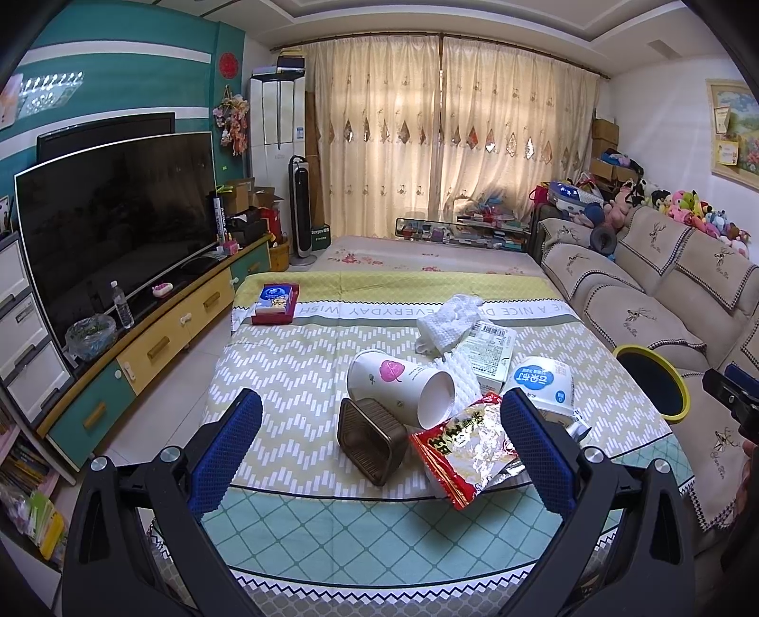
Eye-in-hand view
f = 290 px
Input: Where in 3D space is the red snack wrapper, relative to the camera? Use the camera axes x right, y up, z backward and give the answer in inches.
Output: (2.9, -4.3, -8.3)
Input: Please provide the camera-relative position of the paper cup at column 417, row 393 as an (x, y, z) triple in inches, using the convention x right, y up, z backward.
Output: (1.3, -2.6, -9.1)
